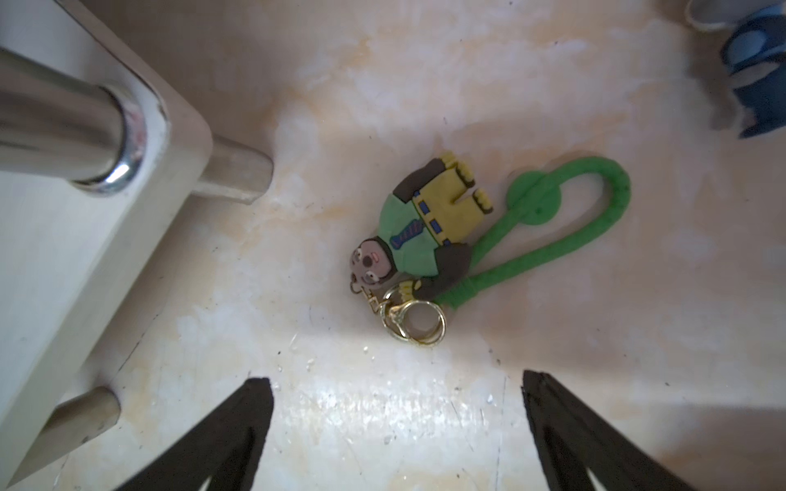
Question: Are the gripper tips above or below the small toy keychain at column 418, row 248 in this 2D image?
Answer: below

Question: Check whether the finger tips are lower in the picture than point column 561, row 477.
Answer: no

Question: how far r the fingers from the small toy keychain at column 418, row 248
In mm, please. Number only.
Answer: 52

